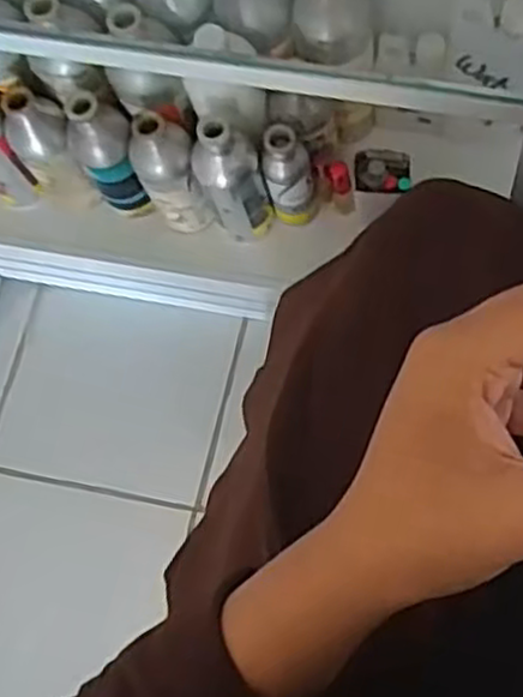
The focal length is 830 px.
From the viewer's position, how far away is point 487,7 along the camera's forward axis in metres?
0.854

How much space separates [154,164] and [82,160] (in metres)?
0.090

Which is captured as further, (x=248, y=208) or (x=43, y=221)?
(x=43, y=221)

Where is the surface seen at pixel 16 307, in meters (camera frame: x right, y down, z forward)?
(-0.338, -0.054, 1.240)

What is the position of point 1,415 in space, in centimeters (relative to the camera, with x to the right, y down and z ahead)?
(-34.0, 9.3, 116.5)

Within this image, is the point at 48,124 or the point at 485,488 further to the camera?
the point at 48,124

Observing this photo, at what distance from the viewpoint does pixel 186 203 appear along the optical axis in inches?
39.60

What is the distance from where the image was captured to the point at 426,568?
0.264 m

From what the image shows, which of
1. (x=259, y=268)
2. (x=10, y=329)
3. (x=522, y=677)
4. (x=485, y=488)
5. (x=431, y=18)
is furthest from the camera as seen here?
(x=10, y=329)

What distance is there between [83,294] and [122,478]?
25.5 cm

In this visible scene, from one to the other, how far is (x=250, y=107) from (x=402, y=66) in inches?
7.56

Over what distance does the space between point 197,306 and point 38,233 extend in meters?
0.218

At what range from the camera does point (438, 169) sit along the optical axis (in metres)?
1.056

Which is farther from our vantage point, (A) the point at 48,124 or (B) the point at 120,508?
(B) the point at 120,508

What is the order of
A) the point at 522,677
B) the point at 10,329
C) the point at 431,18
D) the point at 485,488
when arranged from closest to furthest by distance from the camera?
1. the point at 485,488
2. the point at 522,677
3. the point at 431,18
4. the point at 10,329

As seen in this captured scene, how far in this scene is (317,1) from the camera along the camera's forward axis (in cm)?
88.7

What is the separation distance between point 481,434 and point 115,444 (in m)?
0.943

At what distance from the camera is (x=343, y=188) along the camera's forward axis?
0.985 m

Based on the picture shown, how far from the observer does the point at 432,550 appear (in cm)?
26.0

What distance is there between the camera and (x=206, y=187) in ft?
3.161

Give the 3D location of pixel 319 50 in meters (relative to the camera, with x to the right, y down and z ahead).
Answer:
(0.066, -0.315, 0.913)

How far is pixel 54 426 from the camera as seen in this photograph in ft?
3.823

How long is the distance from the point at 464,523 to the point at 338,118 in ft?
2.600
